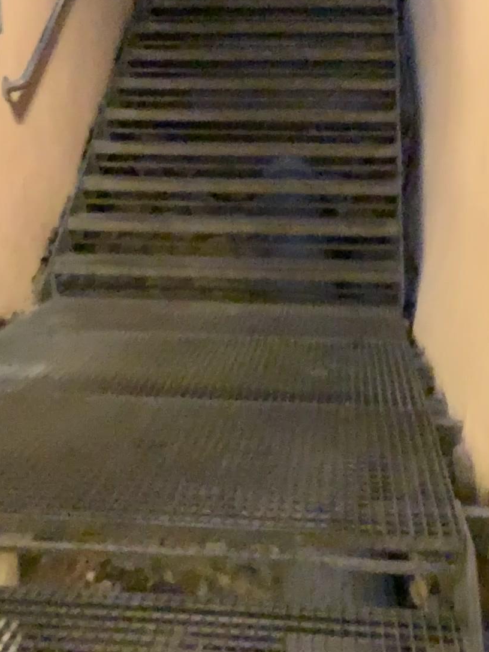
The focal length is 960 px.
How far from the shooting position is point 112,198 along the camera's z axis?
4878mm

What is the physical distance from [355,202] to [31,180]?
153 cm

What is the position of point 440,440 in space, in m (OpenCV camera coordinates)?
(0.52, 0.30, 2.54)

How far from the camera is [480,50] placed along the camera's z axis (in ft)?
10.2

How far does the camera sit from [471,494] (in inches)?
91.3

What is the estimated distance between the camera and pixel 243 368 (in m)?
3.27

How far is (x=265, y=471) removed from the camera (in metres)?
2.26

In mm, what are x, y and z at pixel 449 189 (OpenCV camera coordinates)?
(766, -509, 3644)

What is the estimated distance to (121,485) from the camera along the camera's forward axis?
216cm

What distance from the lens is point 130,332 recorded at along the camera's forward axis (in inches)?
149

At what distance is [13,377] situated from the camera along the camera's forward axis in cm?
309

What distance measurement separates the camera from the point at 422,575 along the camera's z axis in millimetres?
2009

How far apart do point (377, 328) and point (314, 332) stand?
0.29 m

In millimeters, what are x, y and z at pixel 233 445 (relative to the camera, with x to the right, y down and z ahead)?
(-28, 305, 2446)
